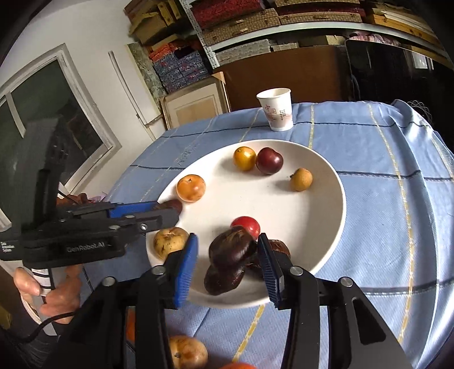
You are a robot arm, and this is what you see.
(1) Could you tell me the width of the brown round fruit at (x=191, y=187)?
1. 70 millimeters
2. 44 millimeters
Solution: 2. 44 millimeters
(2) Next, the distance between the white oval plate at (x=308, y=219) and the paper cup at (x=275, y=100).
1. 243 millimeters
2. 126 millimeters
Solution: 1. 243 millimeters
